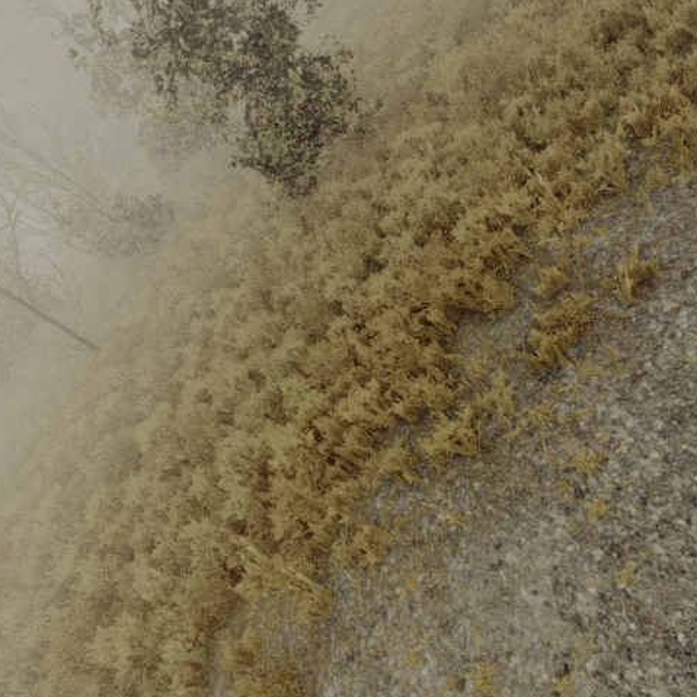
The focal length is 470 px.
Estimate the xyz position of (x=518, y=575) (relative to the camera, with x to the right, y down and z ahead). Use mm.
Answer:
(1212, 1613, 3486)

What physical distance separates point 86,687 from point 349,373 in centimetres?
510

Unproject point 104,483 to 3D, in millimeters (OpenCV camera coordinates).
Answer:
(-4132, 2262, 7833)

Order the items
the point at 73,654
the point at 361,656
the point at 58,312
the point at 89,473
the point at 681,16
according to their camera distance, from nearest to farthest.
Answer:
the point at 361,656, the point at 681,16, the point at 73,654, the point at 89,473, the point at 58,312

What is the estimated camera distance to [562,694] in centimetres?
292

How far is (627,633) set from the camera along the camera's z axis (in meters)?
2.96

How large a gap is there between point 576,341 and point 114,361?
33.8 ft

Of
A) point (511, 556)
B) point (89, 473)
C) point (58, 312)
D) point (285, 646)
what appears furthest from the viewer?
point (58, 312)

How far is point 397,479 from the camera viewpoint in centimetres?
449

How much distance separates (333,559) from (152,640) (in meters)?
2.67

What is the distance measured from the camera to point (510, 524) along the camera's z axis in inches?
146

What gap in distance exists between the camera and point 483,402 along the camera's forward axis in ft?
13.4

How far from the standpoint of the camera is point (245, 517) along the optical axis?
568 centimetres

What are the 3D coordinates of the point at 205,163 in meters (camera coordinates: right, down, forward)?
(-5.62, -7.29, 17.70)

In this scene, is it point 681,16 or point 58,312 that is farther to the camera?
point 58,312

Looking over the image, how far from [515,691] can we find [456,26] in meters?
10.7

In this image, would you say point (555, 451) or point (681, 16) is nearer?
point (555, 451)

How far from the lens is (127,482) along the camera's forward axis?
7672mm

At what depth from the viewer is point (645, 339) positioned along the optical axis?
380 cm

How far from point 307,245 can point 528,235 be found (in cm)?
407

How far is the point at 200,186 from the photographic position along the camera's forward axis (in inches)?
597

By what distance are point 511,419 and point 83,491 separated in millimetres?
7207

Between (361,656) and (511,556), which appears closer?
(511,556)
